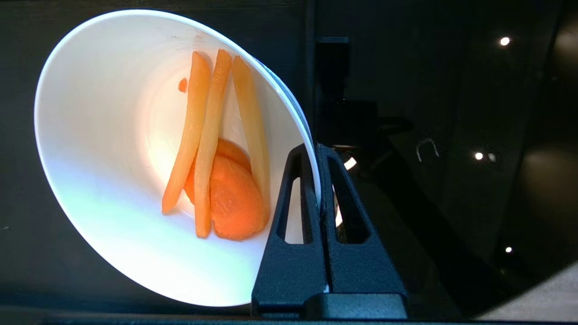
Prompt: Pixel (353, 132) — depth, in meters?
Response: 0.189

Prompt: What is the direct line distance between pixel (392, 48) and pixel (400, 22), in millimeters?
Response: 14

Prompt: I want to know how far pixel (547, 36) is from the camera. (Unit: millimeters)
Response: 161

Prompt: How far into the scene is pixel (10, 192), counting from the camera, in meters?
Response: 0.229

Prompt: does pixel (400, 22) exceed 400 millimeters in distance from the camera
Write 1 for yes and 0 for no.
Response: 0

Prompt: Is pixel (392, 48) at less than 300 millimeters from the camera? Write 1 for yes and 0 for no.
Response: 1

